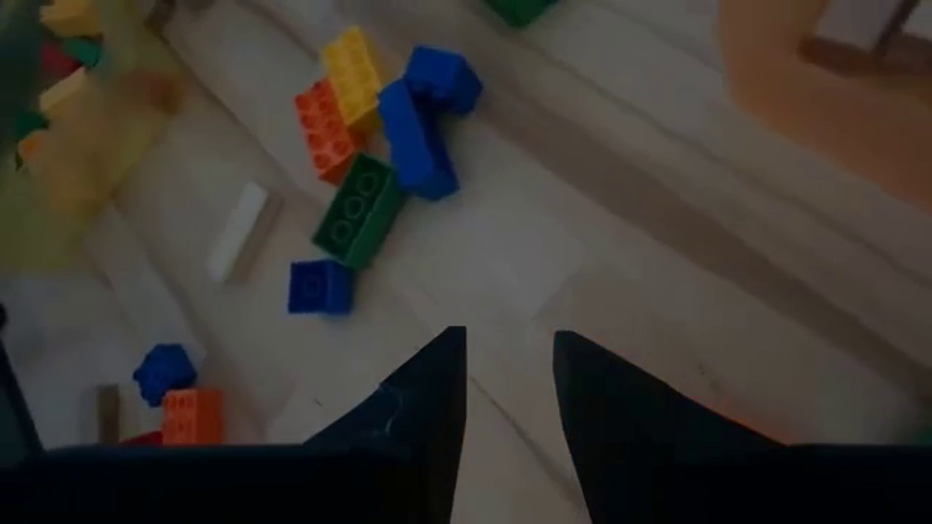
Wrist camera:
After turning this image 90 degrees to the left, is the wooden block at (251, 219) in the bottom or top half?
Bottom

For the wooden block at (251, 219) to be deleted by the crop, which half of the frame should be trimmed off, right or left?
Left

